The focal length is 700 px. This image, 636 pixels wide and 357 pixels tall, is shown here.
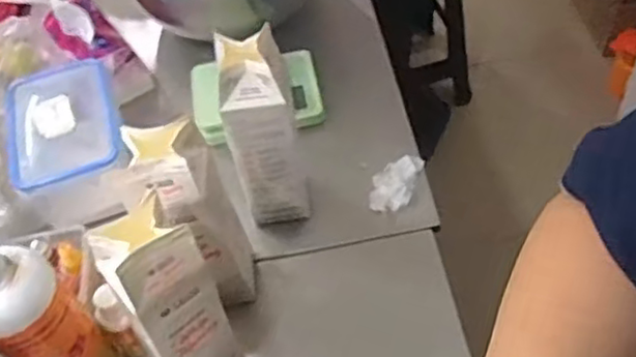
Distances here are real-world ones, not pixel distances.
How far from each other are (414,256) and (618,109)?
4.117 ft

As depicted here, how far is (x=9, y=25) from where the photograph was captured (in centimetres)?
95.0

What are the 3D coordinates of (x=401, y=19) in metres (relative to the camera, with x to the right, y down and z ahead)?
(0.226, -0.432, 1.867)

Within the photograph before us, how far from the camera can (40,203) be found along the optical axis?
32.39 inches

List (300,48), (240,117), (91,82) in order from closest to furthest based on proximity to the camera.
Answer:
(240,117)
(91,82)
(300,48)

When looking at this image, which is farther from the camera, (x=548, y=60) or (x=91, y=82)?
(x=548, y=60)

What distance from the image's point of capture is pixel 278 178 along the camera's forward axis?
787mm

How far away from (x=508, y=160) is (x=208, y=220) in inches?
47.52

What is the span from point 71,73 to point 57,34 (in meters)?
0.124

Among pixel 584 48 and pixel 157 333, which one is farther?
pixel 584 48

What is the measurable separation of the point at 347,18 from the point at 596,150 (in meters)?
0.728

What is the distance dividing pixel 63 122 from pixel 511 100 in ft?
4.234

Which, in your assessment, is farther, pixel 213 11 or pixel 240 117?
pixel 213 11

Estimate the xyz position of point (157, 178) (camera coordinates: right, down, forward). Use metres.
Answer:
(-0.142, 0.000, 0.622)

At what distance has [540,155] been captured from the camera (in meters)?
1.727

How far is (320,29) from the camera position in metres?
1.056

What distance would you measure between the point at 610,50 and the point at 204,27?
1.234m

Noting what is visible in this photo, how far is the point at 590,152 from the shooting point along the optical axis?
0.398 meters

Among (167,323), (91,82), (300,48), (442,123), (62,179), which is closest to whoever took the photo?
(167,323)

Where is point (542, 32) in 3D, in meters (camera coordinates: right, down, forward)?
(0.643, -0.419, 1.969)

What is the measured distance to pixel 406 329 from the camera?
77.8 cm

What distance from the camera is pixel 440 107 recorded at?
71.32 inches

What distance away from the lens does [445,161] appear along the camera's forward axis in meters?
1.715
